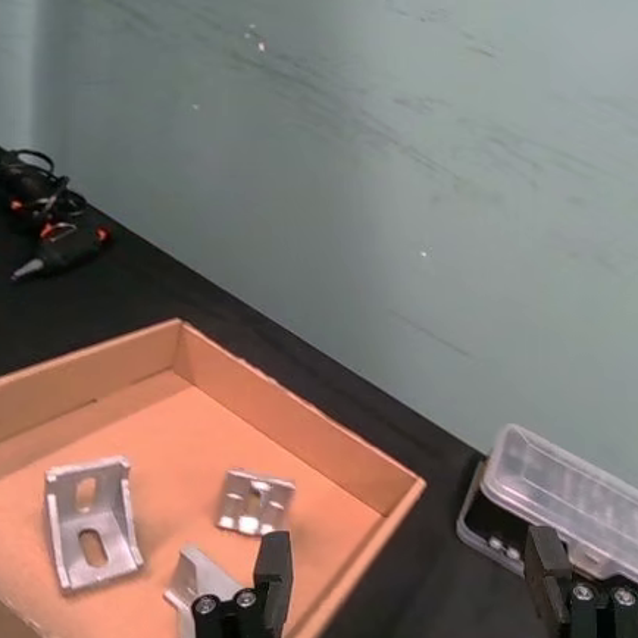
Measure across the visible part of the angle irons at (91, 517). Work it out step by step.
Real size ≈ 5.5 cm
Opposite edges: (83, 464), (101, 583)
Size in the image = sqrt((101 - 83)^2 + (583 - 464)^2) = 120 px
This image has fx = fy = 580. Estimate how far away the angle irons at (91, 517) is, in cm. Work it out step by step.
Depth = focal length * real size / size in the image = 580 * 5.5 / 120 = 26.6 cm
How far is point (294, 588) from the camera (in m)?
0.296
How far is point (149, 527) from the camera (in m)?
0.294
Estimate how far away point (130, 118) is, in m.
0.895
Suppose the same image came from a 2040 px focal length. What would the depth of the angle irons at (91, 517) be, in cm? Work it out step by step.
Depth = focal length * real size / size in the image = 2040 * 5.5 / 120 = 93.5 cm
